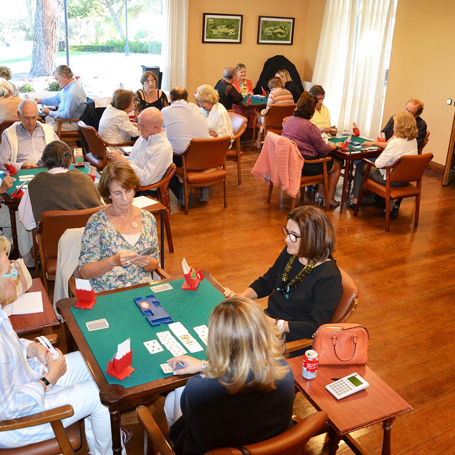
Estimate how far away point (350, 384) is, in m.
2.393
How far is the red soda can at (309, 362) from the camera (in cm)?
240.6
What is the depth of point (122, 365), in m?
2.186
